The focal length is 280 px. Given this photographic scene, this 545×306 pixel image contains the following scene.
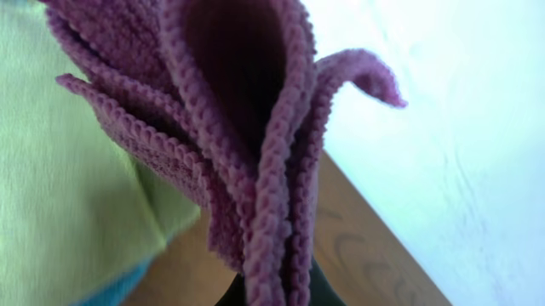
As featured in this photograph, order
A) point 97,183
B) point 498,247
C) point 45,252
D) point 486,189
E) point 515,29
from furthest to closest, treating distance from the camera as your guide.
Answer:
point 498,247, point 486,189, point 515,29, point 97,183, point 45,252

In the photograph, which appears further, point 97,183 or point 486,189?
point 486,189

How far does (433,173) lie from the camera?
44.6 cm

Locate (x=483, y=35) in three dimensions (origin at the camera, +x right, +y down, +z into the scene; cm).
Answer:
(21.2, -12.1, 27.8)

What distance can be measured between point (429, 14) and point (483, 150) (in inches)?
8.59

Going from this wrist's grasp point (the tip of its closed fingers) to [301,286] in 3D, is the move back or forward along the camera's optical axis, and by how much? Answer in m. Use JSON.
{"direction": "back", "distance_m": 0.032}

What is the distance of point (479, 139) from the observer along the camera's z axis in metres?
0.372

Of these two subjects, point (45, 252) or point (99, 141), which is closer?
point (45, 252)

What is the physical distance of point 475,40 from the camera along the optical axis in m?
0.284

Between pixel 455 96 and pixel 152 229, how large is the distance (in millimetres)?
361

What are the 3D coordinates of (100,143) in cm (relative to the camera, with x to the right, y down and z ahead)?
(-10.4, -0.6, 16.5)

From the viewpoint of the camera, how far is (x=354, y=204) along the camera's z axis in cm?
49.5

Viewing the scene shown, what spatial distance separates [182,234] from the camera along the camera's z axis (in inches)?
10.50

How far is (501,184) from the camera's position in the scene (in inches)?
16.44

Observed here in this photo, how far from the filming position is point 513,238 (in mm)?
509

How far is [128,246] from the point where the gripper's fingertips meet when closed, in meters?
0.109

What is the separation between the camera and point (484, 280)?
0.669m

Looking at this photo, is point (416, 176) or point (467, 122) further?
point (416, 176)

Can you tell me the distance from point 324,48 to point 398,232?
0.462 m

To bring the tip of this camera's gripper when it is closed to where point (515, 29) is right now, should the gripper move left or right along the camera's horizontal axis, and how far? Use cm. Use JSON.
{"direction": "right", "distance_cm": 23.5}

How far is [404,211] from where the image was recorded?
542 millimetres

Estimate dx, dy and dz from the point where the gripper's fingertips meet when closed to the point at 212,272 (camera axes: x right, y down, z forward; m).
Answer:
(-0.063, 0.089, 0.189)

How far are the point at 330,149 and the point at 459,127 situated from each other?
182 millimetres

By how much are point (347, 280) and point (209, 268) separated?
0.270 metres

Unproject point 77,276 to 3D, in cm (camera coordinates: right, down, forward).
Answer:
(-10.5, 6.5, 14.5)

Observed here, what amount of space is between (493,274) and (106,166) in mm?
819

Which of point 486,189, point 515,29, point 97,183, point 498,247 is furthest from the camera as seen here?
point 498,247
